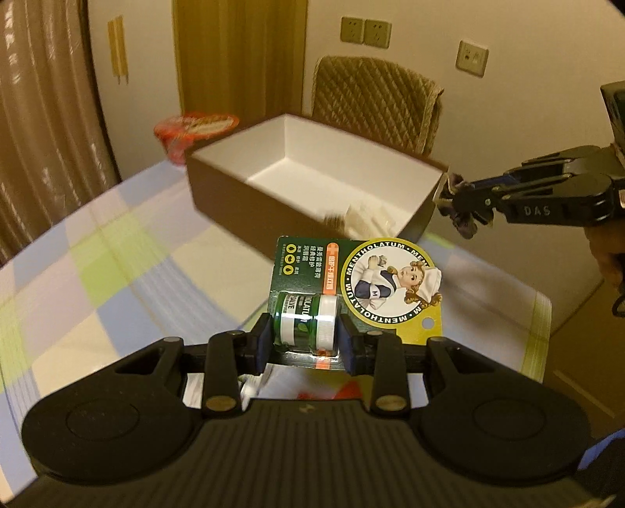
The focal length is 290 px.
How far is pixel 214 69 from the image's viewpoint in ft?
2.073

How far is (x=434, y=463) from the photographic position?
1.57 inches

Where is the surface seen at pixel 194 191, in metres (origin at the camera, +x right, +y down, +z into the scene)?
(-0.184, -0.095, 0.447)

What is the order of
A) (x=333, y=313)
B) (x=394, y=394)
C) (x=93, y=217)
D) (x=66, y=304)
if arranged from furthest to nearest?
(x=93, y=217), (x=66, y=304), (x=333, y=313), (x=394, y=394)

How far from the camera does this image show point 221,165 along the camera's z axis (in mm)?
486

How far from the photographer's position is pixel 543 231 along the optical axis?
71.8 cm

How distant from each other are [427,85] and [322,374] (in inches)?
29.21

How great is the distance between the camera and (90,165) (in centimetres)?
110.1

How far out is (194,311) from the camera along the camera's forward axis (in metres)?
0.346

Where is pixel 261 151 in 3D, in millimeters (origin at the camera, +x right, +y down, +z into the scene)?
(-89, -194, 547)

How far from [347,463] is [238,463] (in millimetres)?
20

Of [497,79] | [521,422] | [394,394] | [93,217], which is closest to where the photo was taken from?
[521,422]

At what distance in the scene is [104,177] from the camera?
119.9 cm

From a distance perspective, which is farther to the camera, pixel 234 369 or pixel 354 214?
pixel 354 214

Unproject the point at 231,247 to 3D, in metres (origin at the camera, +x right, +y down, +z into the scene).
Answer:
(-0.114, -0.004, 0.430)

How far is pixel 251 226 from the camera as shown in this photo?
0.393 metres

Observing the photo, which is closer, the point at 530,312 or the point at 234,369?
the point at 234,369

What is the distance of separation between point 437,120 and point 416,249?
749mm

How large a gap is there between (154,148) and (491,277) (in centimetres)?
100.2

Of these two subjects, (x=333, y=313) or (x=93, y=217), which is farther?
(x=93, y=217)

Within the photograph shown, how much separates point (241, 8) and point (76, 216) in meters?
0.660

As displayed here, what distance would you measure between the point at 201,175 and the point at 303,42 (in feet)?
2.476

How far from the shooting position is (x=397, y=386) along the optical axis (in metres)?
0.066
